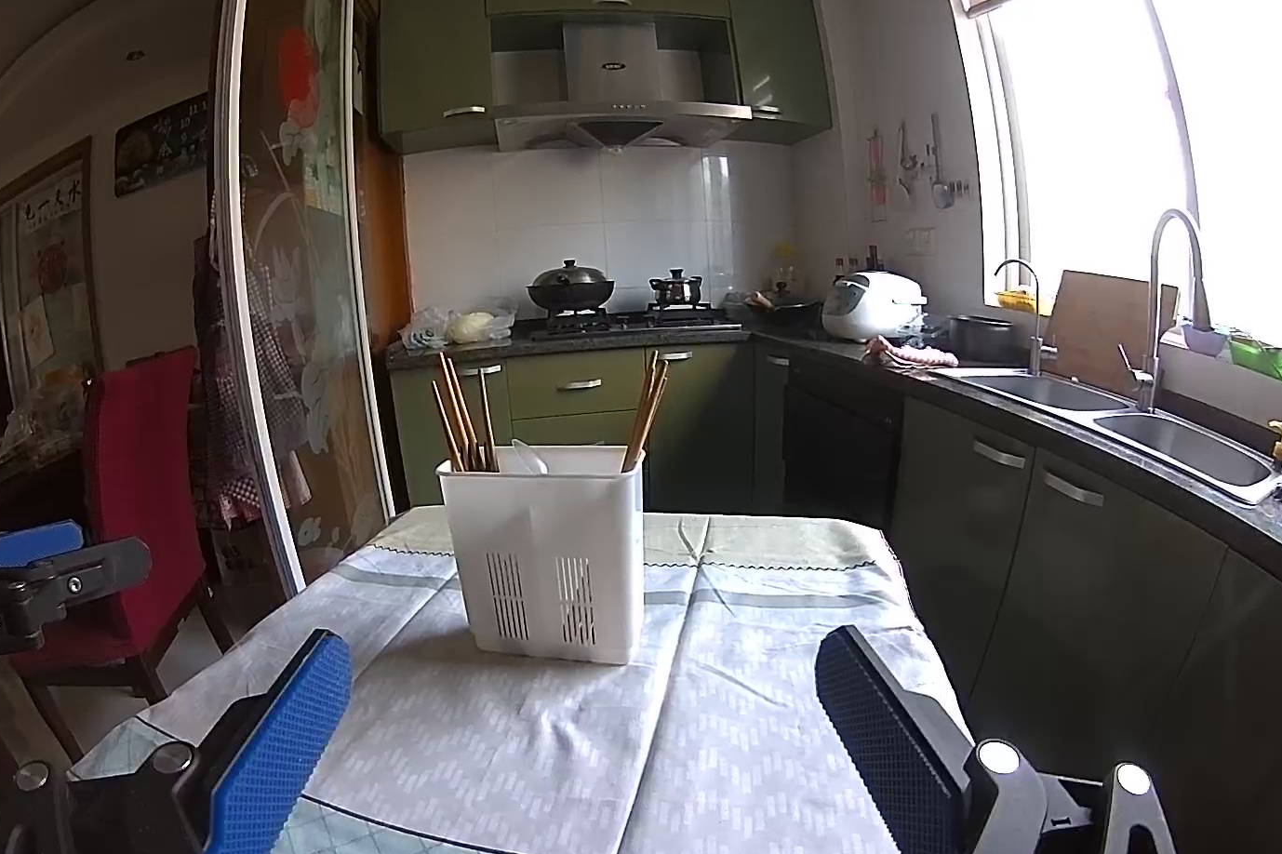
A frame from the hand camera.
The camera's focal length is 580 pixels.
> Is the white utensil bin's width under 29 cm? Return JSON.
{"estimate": true}
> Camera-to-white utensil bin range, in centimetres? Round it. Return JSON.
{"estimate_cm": 40}
